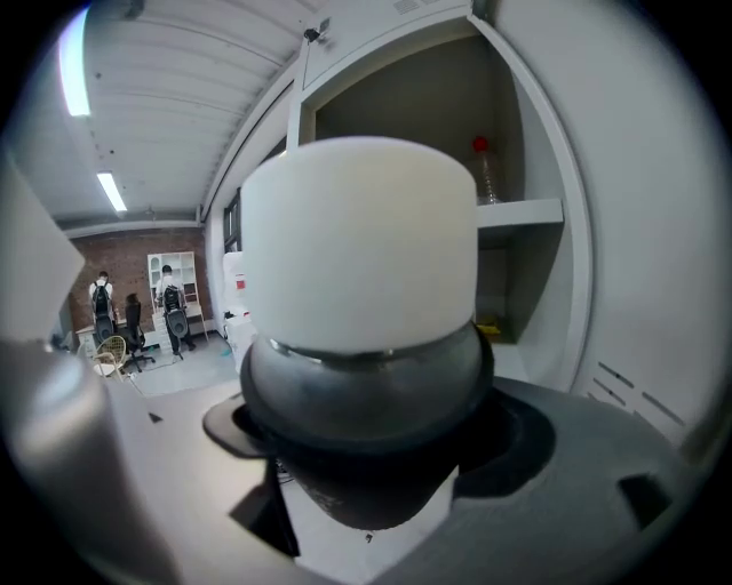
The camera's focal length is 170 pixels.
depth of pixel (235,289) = 102 cm
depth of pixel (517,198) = 21 cm
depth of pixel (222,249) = 272 cm
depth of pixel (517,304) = 29 cm
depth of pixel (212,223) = 254 cm
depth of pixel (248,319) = 107 cm
